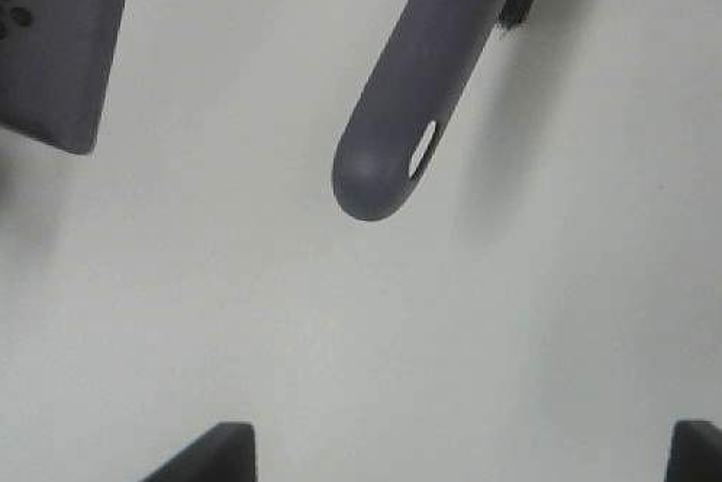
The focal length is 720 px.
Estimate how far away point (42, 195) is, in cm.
36.7
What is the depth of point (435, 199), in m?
0.360
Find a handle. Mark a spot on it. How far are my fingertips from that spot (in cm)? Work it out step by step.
Where the fingertips would meet: pixel (461, 472), depth ≈ 12.0 cm
Handle: pixel (428, 58), depth ≈ 23.7 cm
Ahead = object depth - fingertip depth = 23.7 - 12.0 = 11.7 cm
Right of the fingertips ≈ -1.1 cm
Down from the fingertips ≈ -10.5 cm
Straight-line distance = sqrt(ahead^2 + right^2 + down^2) = sqrt(11.7^2 + (-1.1)^2 + (-10.5)^2) = 15.8 cm
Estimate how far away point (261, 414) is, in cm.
35.7
